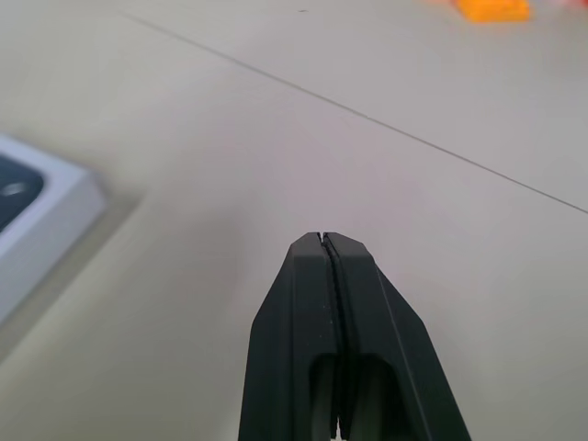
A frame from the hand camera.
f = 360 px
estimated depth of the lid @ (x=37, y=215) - 16.8cm
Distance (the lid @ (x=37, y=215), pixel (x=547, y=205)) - 26.9cm
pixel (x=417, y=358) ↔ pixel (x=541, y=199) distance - 19.6cm
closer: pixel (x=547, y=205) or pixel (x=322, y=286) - Pixel (x=322, y=286)
